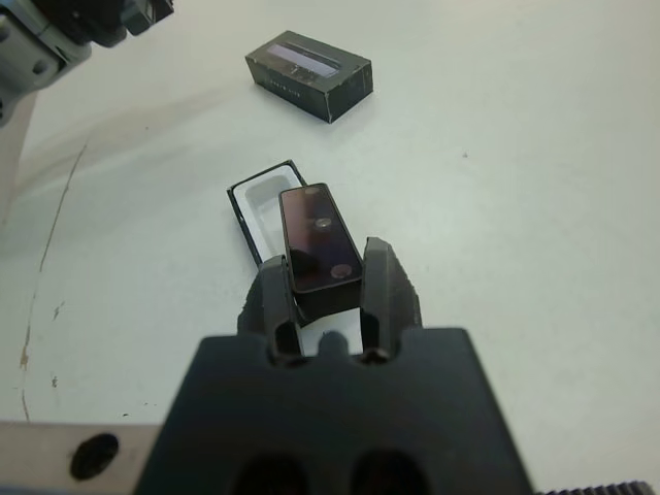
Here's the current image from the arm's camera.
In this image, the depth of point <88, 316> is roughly 0.193m.
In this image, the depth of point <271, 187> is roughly 0.205m.
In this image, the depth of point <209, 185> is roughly 0.236m.
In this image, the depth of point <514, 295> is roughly 0.162m.
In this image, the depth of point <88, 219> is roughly 0.236m.
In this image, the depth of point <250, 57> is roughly 0.278m.
